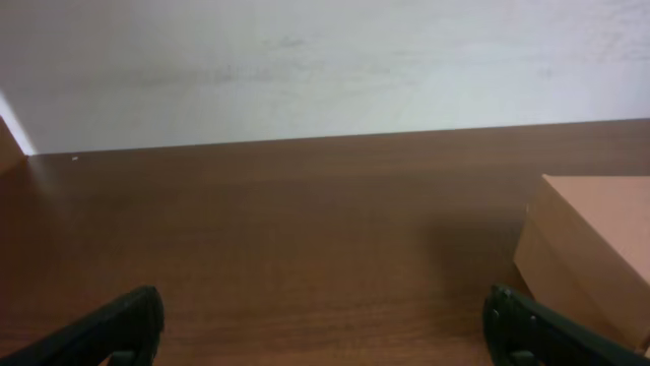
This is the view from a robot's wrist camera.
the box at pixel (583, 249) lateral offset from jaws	18.6cm to the right
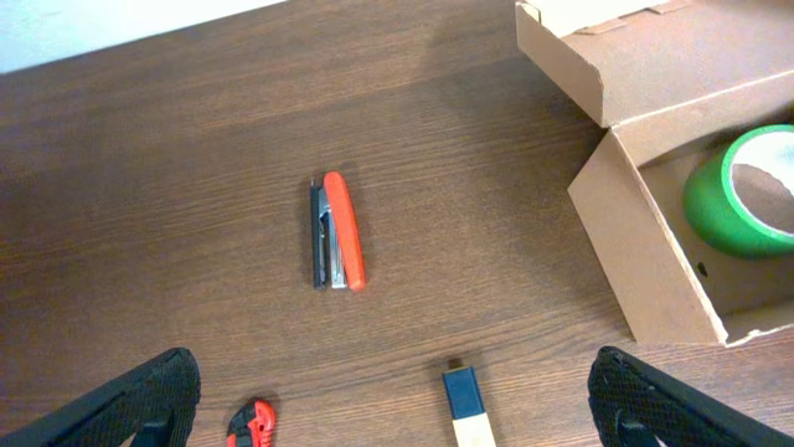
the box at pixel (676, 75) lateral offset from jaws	19.1cm to the right
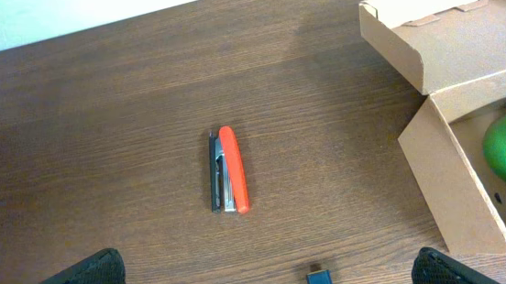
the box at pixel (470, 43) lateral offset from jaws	19.8cm to the right
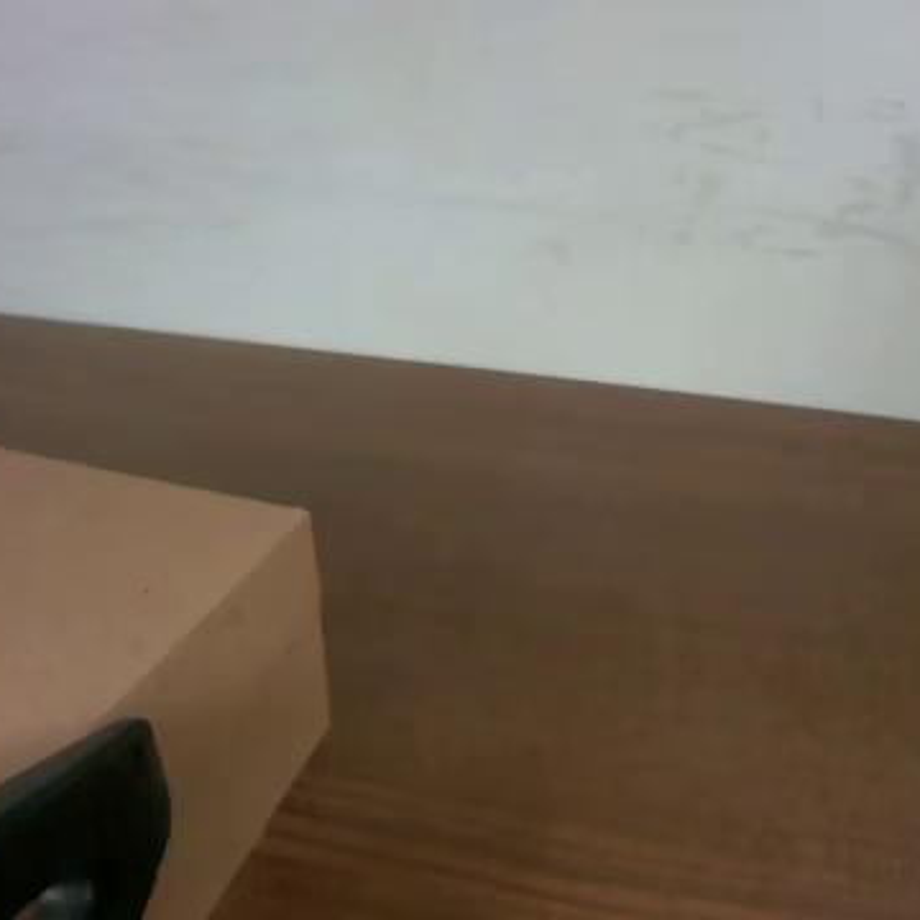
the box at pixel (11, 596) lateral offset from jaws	15.1cm to the left
